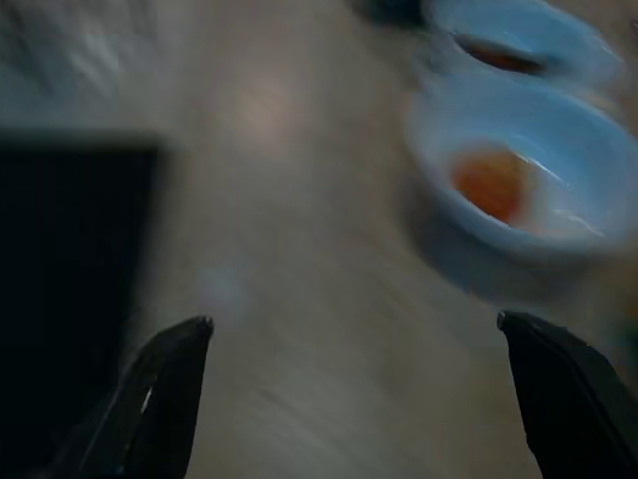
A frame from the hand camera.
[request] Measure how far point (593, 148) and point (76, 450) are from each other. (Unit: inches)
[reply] Around 13.9 inches
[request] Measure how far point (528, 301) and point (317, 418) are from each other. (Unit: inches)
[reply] Around 5.9 inches
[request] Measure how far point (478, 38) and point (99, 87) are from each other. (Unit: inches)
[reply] Around 13.3 inches
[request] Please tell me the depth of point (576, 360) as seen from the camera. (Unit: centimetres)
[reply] Around 8.1 centimetres
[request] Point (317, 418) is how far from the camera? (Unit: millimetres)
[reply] Around 257 millimetres
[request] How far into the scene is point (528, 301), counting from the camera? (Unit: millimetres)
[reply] Around 306 millimetres
